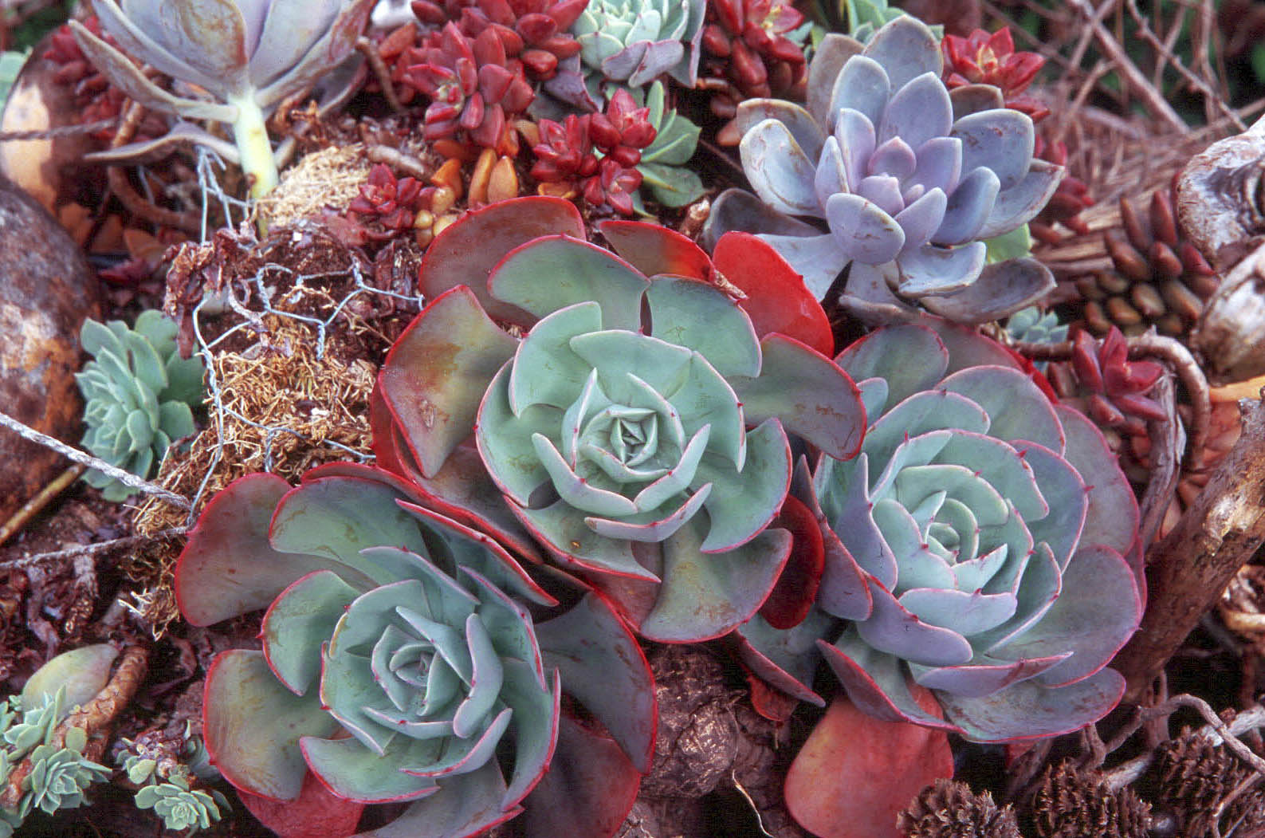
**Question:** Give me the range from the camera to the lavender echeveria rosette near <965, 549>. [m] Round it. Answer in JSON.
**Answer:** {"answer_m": 0.42}

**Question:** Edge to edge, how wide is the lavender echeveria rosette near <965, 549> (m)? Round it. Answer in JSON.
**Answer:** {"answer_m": 0.14}

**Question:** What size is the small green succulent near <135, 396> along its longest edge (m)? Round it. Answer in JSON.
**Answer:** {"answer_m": 0.08}

